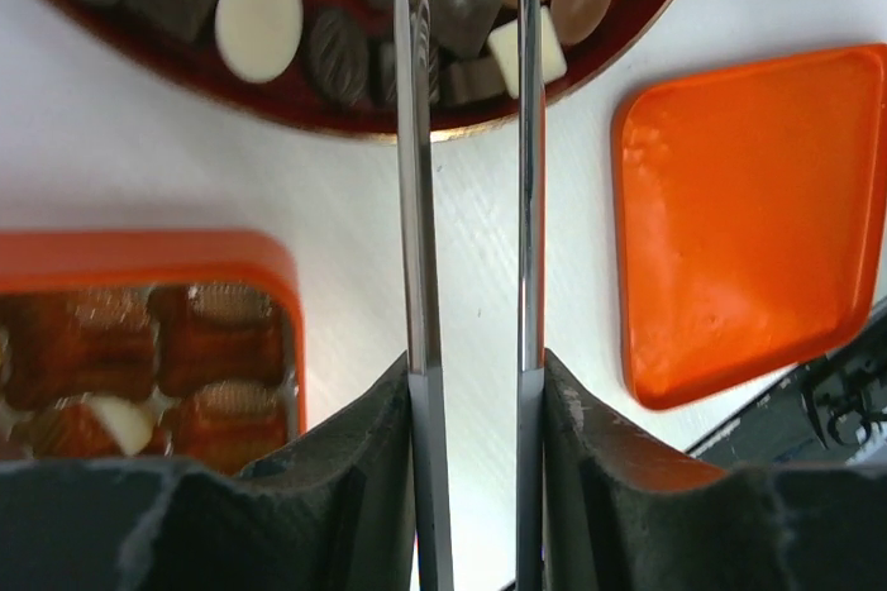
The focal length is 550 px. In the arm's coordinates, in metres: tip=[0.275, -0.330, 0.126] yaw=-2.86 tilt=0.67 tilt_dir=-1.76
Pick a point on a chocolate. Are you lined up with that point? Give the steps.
Chocolate: pixel (337, 46)
Spot straight below the gripper: (397, 262)
Gap right in the picture ≈ -0.022 m
Gap up in the picture ≈ 0.090 m
Picture right, in the arm's axes = (cos(yaw), sin(yaw)) = (cos(-2.86), sin(-2.86)) = (-0.961, -0.278)
Picture up, in the arm's axes = (-sin(yaw), cos(yaw)) = (0.278, -0.961)
Move = gap right × picture right + gap up × picture up = -0.022 × (-0.961, -0.278) + 0.090 × (0.278, -0.961) = (0.046, -0.080) m
Target = tip + move = (0.275, -0.330) + (0.046, -0.080) = (0.321, -0.410) m
Distance to move = √(0.046² + (-0.080)²) = 0.092 m
Lined up (within 0.02 m)? 0.092 ≥ 0.02, so no
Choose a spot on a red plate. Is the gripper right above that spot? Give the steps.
Red plate: pixel (281, 100)
Spot straight below the gripper: (397, 262)
Gap right in the picture ≈ -0.043 m
Gap up in the picture ≈ 0.071 m
Picture right, in the arm's axes = (cos(yaw), sin(yaw)) = (cos(-2.86), sin(-2.86)) = (-0.961, -0.278)
Picture up, in the arm's axes = (-sin(yaw), cos(yaw)) = (0.278, -0.961)
Move = gap right × picture right + gap up × picture up = -0.043 × (-0.961, -0.278) + 0.071 × (0.278, -0.961) = (0.061, -0.056) m
Target = tip + move = (0.275, -0.330) + (0.061, -0.056) = (0.336, -0.386) m
Distance to move = √(0.061² + (-0.056)²) = 0.083 m
Lined up (within 0.02 m)? 0.083 ≥ 0.02, so no
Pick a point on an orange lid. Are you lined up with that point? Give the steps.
Orange lid: pixel (754, 144)
Spot straight below the gripper: (397, 262)
Gap right in the picture ≈ 0.197 m
Gap up in the picture ≈ 0.049 m
Picture right, in the arm's axes = (cos(yaw), sin(yaw)) = (cos(-2.86), sin(-2.86)) = (-0.961, -0.278)
Picture up, in the arm's axes = (-sin(yaw), cos(yaw)) = (0.278, -0.961)
Move = gap right × picture right + gap up × picture up = 0.197 × (-0.961, -0.278) + 0.049 × (0.278, -0.961) = (-0.176, -0.102) m
Target = tip + move = (0.275, -0.330) + (-0.176, -0.102) = (0.099, -0.432) m
Distance to move = √((-0.176)² + (-0.102)²) = 0.203 m
Lined up (within 0.02 m)? 0.203 ≥ 0.02, so no
